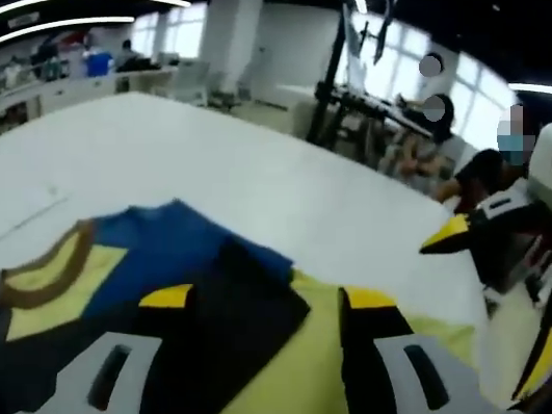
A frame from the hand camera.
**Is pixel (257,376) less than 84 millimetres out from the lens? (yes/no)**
No.

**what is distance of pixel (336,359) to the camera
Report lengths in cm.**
13.1 centimetres.

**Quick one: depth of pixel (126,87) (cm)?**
231.7 centimetres.

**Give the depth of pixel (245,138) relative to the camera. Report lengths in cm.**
45.0 centimetres.

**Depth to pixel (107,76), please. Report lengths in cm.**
134.8 centimetres.

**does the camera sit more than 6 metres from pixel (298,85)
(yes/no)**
No.

